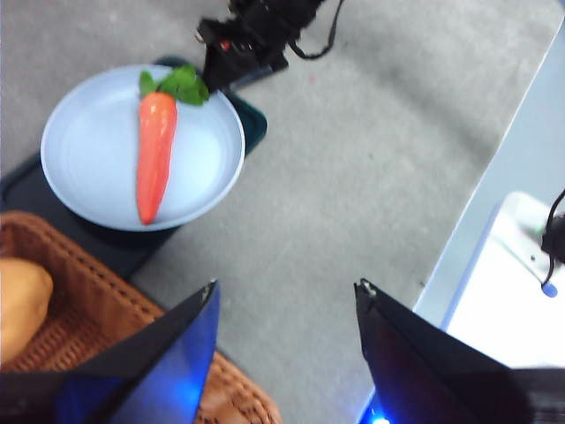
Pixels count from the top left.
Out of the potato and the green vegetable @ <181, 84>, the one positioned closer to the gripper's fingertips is the potato.
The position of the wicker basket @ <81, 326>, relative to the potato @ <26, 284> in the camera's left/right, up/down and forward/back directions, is 0.8 in to the right, 1.7 in down and 1.6 in forward.
